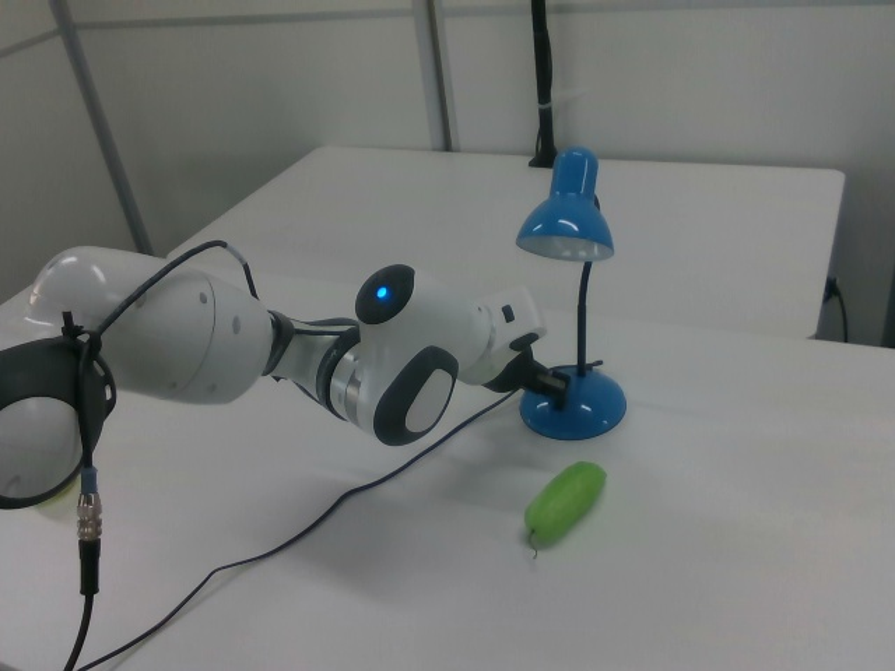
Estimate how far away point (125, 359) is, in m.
0.619
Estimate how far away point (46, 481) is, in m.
0.540
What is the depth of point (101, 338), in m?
0.603
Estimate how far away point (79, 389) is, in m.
0.555
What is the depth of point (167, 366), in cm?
64.1
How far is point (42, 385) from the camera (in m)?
0.532
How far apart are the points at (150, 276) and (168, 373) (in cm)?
7.5
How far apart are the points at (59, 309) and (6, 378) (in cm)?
8.8
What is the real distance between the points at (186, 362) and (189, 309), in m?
0.041
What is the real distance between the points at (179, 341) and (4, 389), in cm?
14.2
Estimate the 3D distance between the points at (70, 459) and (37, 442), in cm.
3.0
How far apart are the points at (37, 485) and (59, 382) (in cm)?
6.6
